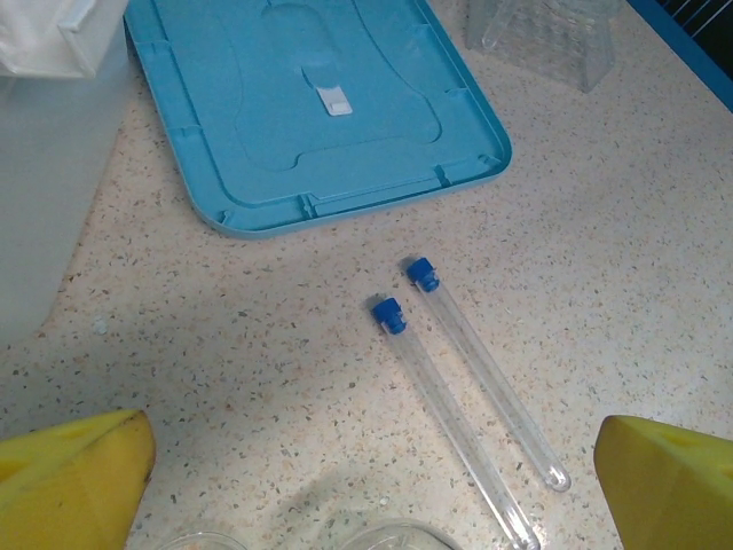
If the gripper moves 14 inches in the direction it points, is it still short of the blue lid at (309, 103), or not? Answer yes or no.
no
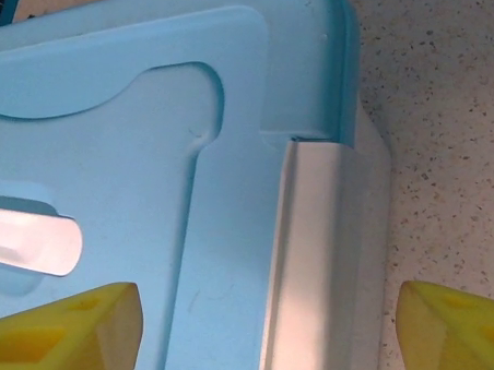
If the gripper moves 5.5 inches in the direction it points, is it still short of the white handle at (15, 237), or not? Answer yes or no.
no
